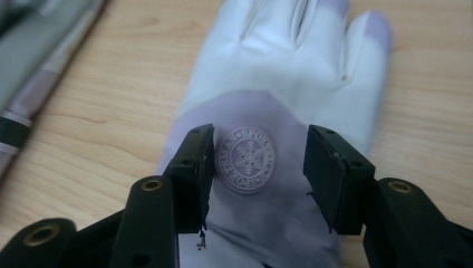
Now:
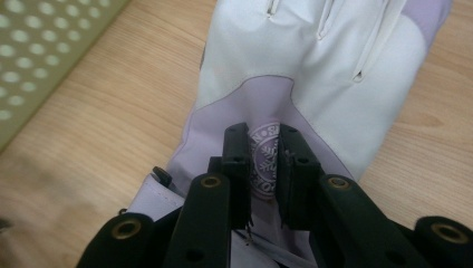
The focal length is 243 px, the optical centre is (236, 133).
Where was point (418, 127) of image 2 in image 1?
[140, 29]
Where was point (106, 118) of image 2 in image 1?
out of view
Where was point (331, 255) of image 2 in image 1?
on the gripper
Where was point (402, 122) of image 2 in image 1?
[127, 28]
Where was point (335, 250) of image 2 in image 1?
on the gripper
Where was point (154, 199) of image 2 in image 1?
out of view
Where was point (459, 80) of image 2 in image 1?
out of view
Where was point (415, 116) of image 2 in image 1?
[139, 21]
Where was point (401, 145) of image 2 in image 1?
[122, 47]
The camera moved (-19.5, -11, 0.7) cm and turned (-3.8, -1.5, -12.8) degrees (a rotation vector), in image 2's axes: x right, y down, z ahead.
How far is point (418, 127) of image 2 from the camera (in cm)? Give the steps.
Same point in image 1: (140, 29)
Lens distortion: small
Corrected for the turn = (140, 29) rotated by (3.8, 1.5, 12.8) degrees = (172, -8)
Disparity in x = 172 - 418 = -246 px
Pixels from centre = 172 - 236 = -64 px
Depth = (focal length * move right - pixels from centre * move ahead) / disparity = (243 * (-19.5) - (-64) * 0.7) / (-246) = (-4738.5 - (-44.8)) / (-246) = -4693.7 / (-246) = 19.1 cm
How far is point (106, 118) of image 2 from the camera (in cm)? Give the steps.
Same point in image 1: out of view, so can't triangulate
Depth by eye ≈ 21.5 cm
